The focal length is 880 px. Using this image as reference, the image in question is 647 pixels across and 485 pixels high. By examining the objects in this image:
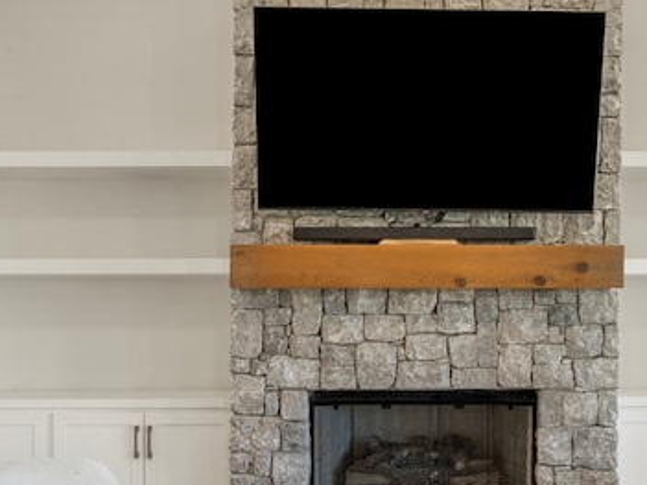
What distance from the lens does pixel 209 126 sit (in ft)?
15.6

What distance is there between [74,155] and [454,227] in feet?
6.08

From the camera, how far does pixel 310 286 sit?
3.79 metres

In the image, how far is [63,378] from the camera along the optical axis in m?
4.78

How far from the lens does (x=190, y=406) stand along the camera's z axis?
13.6 feet

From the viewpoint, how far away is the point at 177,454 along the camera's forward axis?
414 cm

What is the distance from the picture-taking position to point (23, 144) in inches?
191

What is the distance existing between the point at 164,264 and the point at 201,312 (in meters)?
0.53

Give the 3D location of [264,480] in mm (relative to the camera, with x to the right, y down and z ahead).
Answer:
(-261, 1059, 3932)

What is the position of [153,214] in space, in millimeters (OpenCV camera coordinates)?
(-884, -141, 4792)

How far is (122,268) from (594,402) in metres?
2.29

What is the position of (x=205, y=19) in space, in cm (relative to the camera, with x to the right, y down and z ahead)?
(-61, -117, 480)

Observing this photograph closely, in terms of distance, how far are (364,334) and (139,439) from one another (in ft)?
3.83

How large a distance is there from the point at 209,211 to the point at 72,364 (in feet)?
3.52

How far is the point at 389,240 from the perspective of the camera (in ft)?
12.7

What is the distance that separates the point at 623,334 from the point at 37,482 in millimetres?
2949

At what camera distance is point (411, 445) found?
4.10 meters

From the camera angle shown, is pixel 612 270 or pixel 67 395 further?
pixel 67 395

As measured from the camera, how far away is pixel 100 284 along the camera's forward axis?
4.80m
